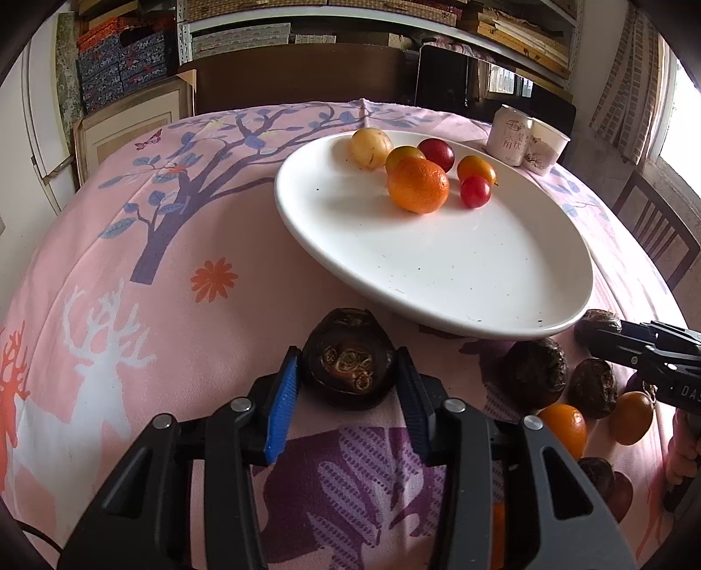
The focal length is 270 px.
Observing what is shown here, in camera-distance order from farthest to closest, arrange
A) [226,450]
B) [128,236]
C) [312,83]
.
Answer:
[312,83] → [128,236] → [226,450]

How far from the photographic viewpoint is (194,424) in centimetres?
7.0

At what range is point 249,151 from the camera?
27.3 cm

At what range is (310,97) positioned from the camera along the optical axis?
85.0 centimetres

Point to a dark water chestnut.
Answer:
(348, 368)

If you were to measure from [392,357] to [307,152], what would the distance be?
0.180 meters

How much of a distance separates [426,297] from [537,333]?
6.4cm

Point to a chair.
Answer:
(653, 228)

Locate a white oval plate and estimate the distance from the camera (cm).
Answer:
(438, 272), 16.1 cm

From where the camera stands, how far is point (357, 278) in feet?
0.365

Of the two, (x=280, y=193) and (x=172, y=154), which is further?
(x=172, y=154)

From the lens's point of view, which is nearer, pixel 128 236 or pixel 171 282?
pixel 171 282

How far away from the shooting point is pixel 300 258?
0.555 ft

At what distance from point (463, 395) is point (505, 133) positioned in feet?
1.247

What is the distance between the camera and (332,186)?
21.4 cm

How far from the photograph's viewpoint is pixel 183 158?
0.886ft

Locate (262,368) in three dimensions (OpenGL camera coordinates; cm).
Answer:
(-4.1, -3.9, -12.3)

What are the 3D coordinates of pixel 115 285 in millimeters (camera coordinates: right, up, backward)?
(-168, 3, -142)

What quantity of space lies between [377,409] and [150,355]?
12.5cm

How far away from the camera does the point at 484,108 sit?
5.873ft
